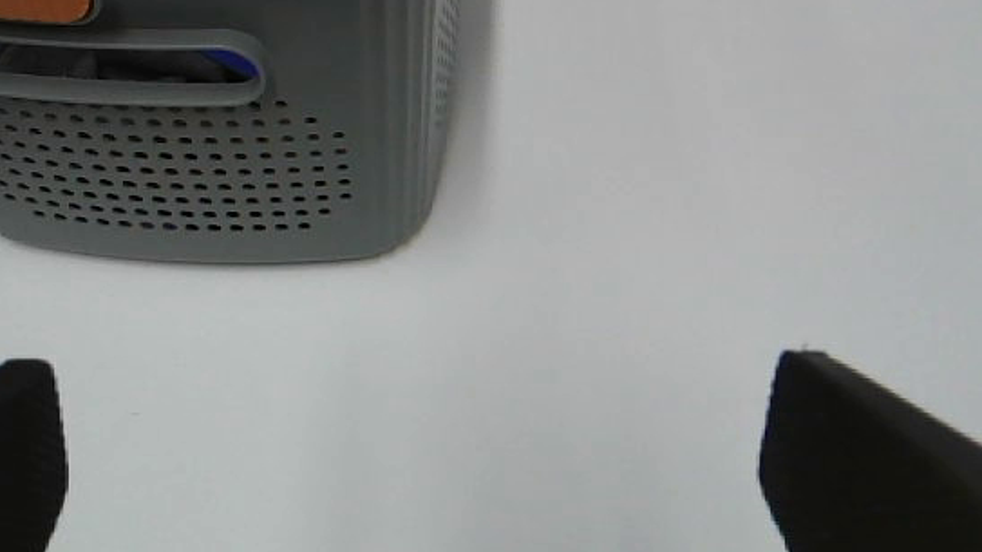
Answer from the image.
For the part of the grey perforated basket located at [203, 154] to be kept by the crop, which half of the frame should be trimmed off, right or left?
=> right
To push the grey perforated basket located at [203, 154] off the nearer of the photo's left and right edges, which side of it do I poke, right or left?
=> right
